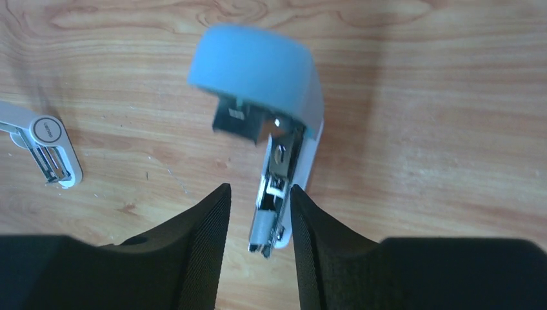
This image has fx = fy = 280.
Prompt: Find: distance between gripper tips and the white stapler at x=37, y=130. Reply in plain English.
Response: From the fingertips, the distance to the white stapler at x=37, y=130 comes to 7.8 inches.

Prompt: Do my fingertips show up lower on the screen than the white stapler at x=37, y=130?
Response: Yes.

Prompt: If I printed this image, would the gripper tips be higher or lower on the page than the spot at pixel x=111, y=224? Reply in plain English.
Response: In the image, the gripper tips appear higher than the spot at pixel x=111, y=224.

